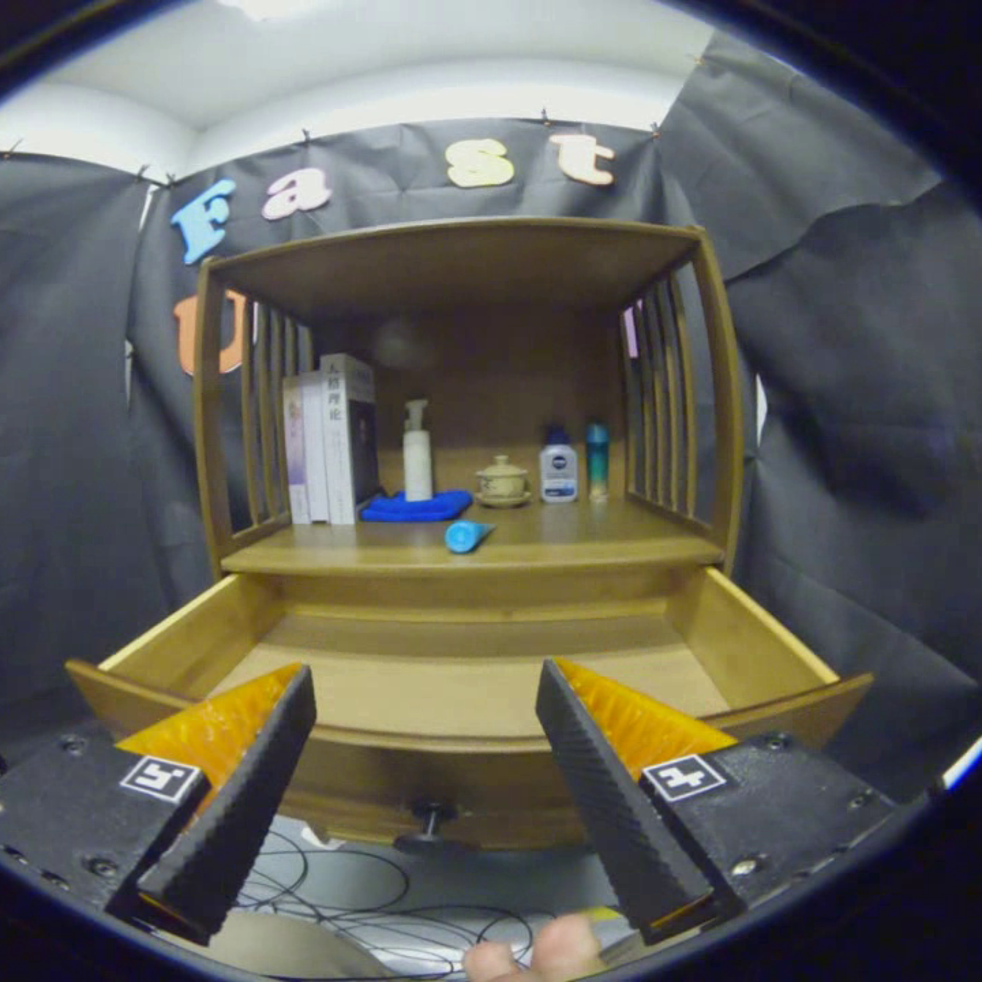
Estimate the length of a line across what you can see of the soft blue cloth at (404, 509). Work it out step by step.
Real span ≈ 16.6 cm
Edge pixels: (361, 513), (470, 503)
Apparent span = √((470 - 361)² + (513 - 503)²) = 109 px
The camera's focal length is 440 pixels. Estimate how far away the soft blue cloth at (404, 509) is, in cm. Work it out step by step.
Depth = focal length · real span / apparent span = 440 · 16.6 / 109 = 67.0 cm
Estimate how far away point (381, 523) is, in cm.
62.0
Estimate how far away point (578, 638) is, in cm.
44.3
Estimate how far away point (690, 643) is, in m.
0.383
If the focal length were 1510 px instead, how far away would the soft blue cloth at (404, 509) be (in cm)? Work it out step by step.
Depth = focal length · real span / apparent span = 1510 · 16.6 / 109 = 230.0 cm
